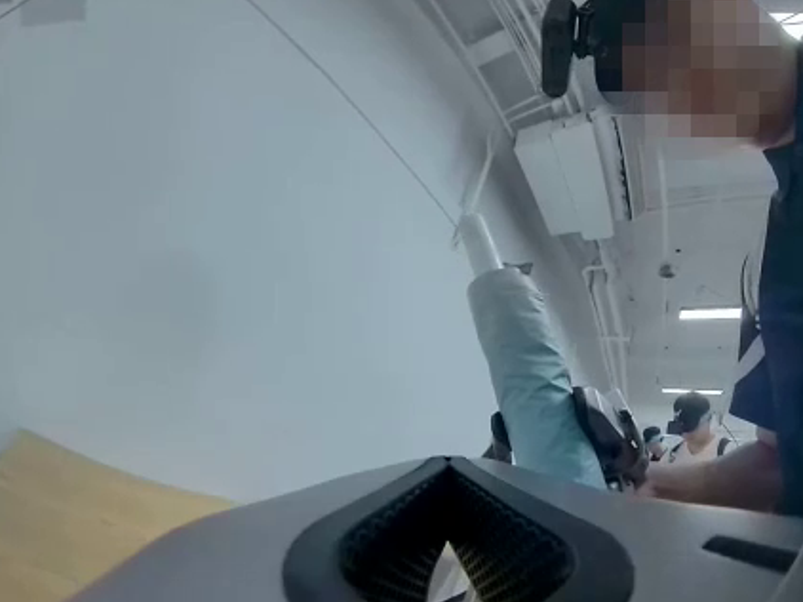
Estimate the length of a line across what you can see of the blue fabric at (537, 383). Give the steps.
Real size ~ 6.0 cm
Opposite edges: (496, 397), (567, 374)
Size in the image = sqrt((567 - 496)**2 + (397 - 374)**2) = 75 px
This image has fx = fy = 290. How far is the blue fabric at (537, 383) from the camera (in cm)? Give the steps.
Distance = focal length * real size / size in the image = 290 * 6.0 / 75 = 23.2 cm
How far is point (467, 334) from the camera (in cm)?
155.6
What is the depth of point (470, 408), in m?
1.571
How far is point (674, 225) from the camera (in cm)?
262.0
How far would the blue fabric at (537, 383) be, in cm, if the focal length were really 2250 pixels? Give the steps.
Distance = focal length * real size / size in the image = 2250 * 6.0 / 75 = 180.0 cm
